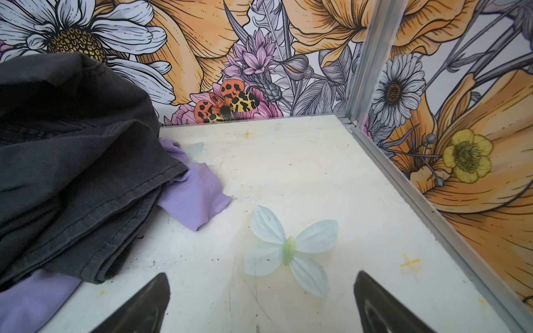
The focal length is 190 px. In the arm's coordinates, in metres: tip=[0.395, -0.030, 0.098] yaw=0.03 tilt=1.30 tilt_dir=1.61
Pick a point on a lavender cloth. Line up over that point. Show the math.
Lavender cloth: at (193, 199)
Going straight down, the gripper lands at: (263, 329)
Gap right in the picture ≈ -0.084 m
Gap up in the picture ≈ 0.116 m
Picture right, in the arm's axes = (cos(yaw), sin(yaw)) = (cos(0.03), sin(0.03)) = (1.000, 0.030)
Picture up, in the arm's axes = (-sin(yaw), cos(yaw)) = (-0.030, 1.000)
Move = gap right × picture right + gap up × picture up = -0.084 × (1.000, 0.030) + 0.116 × (-0.030, 1.000) = (-0.087, 0.113) m
Target = tip + move = (0.395, -0.030) + (-0.087, 0.113) = (0.308, 0.083) m
Length of the move = √((-0.087)² + 0.113²) = 0.143 m
Lined up before the move (within 0.02 m)? 0.143 ≥ 0.02, so no
